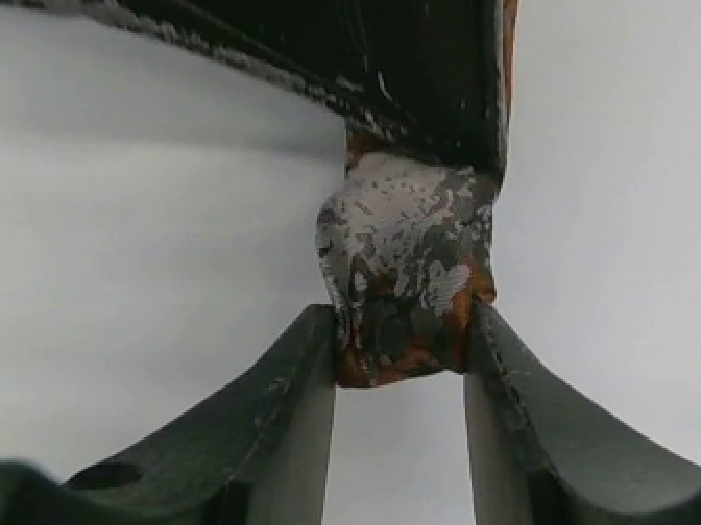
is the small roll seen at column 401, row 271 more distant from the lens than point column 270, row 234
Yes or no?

no

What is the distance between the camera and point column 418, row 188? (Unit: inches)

5.8 inches

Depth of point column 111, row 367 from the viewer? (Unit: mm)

217 millimetres

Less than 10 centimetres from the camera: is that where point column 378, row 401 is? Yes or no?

no

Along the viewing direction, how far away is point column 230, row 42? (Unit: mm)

134 millimetres

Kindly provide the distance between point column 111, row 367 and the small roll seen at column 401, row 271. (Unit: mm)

106 millimetres

